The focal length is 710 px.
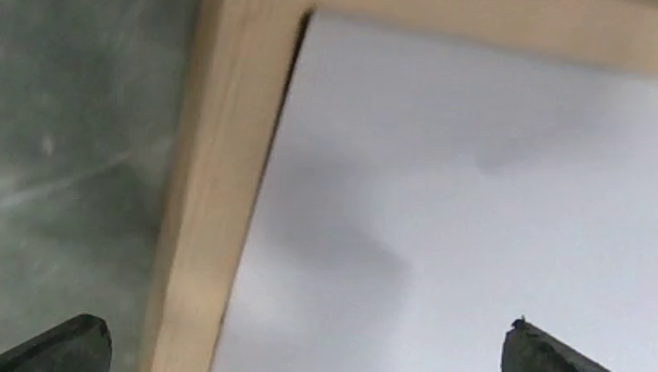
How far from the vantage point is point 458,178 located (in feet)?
0.618

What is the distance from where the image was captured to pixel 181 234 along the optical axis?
0.168 metres

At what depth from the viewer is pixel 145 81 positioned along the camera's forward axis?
15.4cm

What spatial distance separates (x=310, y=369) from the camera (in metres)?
0.210

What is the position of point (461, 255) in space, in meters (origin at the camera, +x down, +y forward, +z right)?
(0.020, 0.205, 0.038)

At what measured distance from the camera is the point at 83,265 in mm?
175

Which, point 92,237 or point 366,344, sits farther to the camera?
point 366,344

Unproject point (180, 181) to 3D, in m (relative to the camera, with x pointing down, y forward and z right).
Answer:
(-0.001, 0.165, -0.034)

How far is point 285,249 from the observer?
18.3 cm

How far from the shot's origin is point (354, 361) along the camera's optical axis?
0.702ft

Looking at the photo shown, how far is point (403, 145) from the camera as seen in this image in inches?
6.93

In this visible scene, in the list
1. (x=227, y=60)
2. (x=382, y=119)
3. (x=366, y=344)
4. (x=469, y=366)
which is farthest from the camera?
(x=469, y=366)

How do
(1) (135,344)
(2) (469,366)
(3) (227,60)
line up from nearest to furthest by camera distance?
(3) (227,60) < (1) (135,344) < (2) (469,366)

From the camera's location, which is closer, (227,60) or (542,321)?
(227,60)

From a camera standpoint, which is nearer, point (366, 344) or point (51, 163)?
point (51, 163)

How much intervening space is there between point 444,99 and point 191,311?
0.083 m

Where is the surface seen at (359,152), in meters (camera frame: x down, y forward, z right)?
(-0.008, 0.173, 0.007)

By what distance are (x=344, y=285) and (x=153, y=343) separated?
54 millimetres

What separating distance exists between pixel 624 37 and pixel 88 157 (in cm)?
12.7

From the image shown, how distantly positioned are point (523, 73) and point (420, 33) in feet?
0.104

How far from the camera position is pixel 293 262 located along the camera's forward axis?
0.611 ft

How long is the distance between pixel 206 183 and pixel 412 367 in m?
0.100

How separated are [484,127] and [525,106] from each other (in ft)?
0.038
